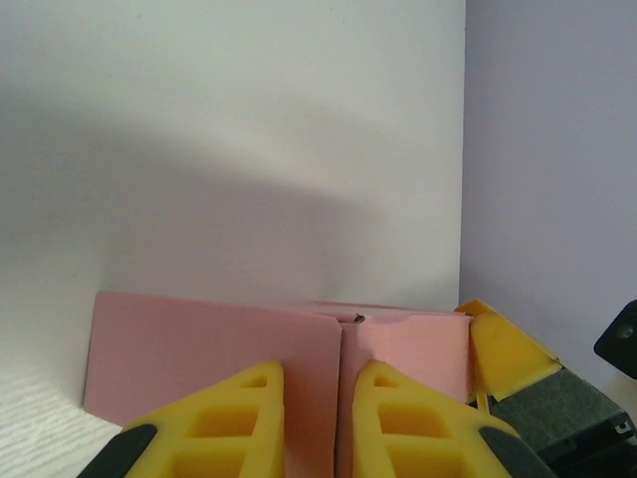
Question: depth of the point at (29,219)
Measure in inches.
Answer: 4.5 inches.

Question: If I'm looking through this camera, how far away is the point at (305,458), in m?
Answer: 0.082 meters.

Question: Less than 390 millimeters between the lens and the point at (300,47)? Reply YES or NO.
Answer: YES.

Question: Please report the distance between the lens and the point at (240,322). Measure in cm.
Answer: 9.4 centimeters.

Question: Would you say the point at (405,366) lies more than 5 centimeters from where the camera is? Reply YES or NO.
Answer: YES.

